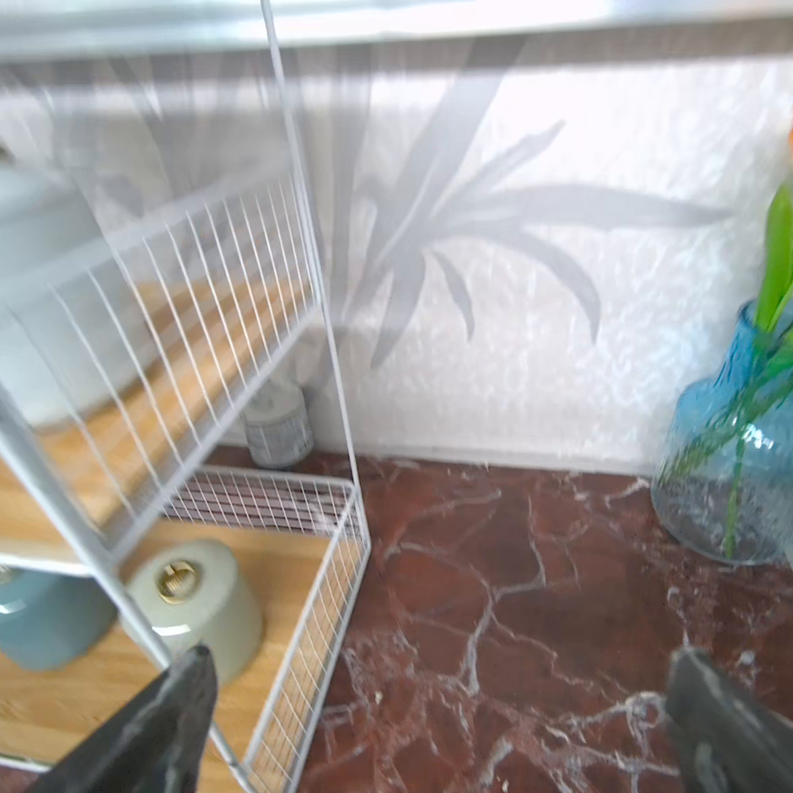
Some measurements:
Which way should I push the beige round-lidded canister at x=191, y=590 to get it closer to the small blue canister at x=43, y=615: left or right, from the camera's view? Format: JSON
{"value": "left"}
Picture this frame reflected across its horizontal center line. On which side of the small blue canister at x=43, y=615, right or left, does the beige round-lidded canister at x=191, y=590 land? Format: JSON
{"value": "right"}
